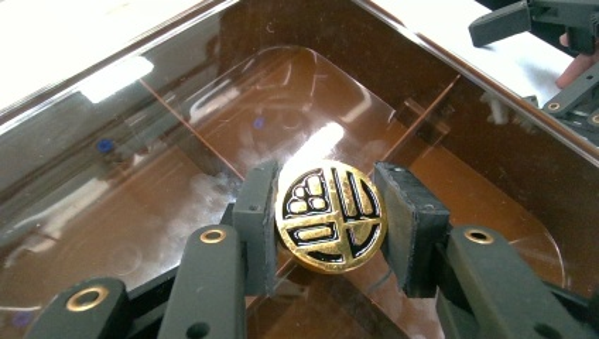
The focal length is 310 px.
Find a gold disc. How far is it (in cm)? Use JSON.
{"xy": [329, 213], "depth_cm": 7.9}
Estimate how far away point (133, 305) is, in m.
0.061
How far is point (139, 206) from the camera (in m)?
0.175
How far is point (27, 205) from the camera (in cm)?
15.8
